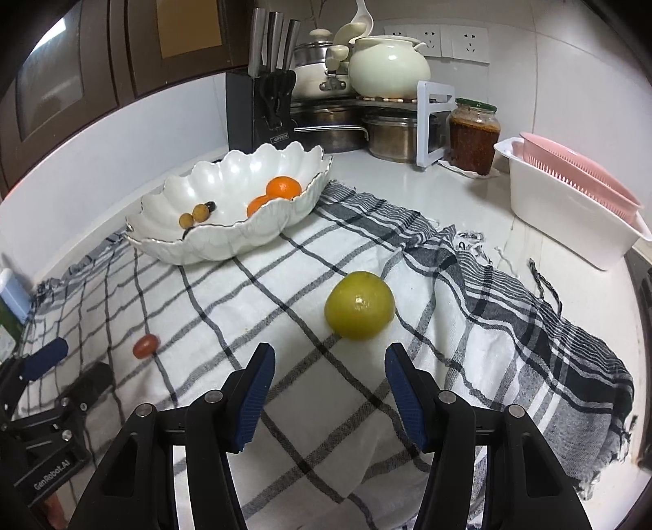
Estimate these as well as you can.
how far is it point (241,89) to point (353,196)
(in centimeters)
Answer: Best guess: 28.6 centimeters.
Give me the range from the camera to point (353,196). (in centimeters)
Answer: Maybe 33.4 centimeters.
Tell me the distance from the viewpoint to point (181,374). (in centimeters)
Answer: About 16.5 centimeters from the camera.
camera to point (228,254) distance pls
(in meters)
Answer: Roughly 0.228 meters from the viewpoint.
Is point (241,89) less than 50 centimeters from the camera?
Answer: Yes.
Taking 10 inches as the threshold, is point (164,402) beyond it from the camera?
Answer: No.
